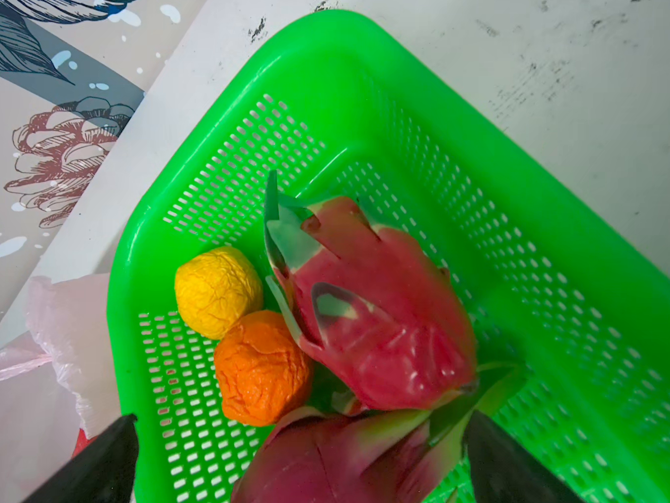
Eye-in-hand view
Query: quick one: does the green basket at 645,408 move right or left to get to the orange ball at 263,368?
Result: left
Query: Considering only the vertical axis of the image, is the green basket at 645,408 down or up from the dragon fruit at 369,303?
Result: down
Query: Moving the dragon fruit at 369,303 so it sits at the yellow ball at 217,287: farther from the camera, or closer to the camera?
Result: farther
Query: Getting the green basket at 645,408 to the yellow ball at 217,287 means moving it which way on screen, right or left?
Result: left
Query: If the orange ball at 263,368 stays put, which way does the dragon fruit at 369,303 go to reach it, right or left?
Result: left
Query: Can you confirm whether the dragon fruit at 369,303 is narrower than 3.4 centimeters?
Result: No
